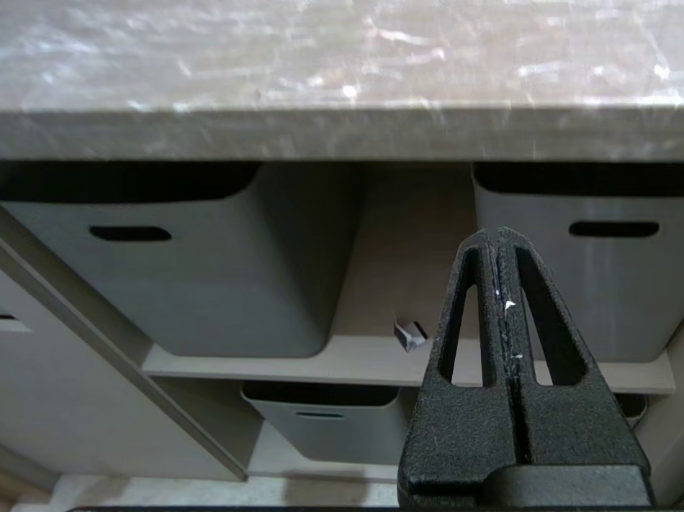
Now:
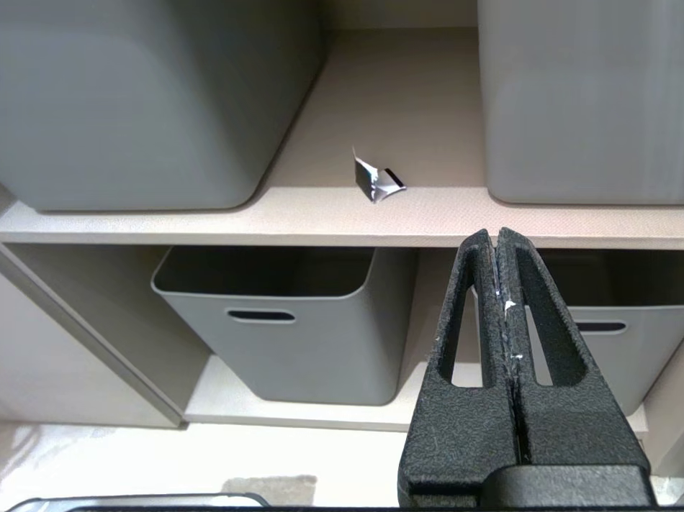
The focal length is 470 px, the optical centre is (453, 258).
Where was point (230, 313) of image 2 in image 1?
[297, 413]
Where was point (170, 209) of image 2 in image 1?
[267, 357]
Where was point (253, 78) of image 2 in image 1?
[325, 268]
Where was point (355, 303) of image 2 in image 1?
[390, 410]
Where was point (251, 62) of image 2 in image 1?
[324, 259]
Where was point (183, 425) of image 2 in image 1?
[245, 478]
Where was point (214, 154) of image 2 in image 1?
[303, 332]
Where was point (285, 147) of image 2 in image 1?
[340, 297]
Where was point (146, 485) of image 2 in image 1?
out of view
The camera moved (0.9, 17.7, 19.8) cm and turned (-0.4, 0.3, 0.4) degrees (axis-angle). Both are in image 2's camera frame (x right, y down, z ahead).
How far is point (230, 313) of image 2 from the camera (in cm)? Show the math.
Match in image 1: (297, 413)
Lens distortion: small
Without the rotation = (297, 413) rotated by (0.4, -0.3, -0.4) degrees = (296, 411)
Shift in y = 411 − 313 = 98 px
Pixels from centre = 411 − 258 = 153 px
Depth = (focal length × move down − pixels from centre × move ahead) / shift = (470 × 17.7 − 153 × 19.8) / 98 = (8319 − 3029.4) / 98 = 5289.6 / 98 = 54.0 cm
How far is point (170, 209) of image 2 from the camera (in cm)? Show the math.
Match in image 1: (267, 357)
Lens distortion: small
Without the rotation = (267, 357) rotated by (0.4, -0.3, -0.4) degrees = (265, 355)
Shift in y = 355 − 209 = 146 px
Pixels from centre = 355 − 258 = 97 px
Depth = (focal length × move down − pixels from centre × move ahead) / shift = (470 × 17.7 − 97 × 19.8) / 146 = (8319 − 1920.6) / 146 = 6398.4 / 146 = 43.8 cm
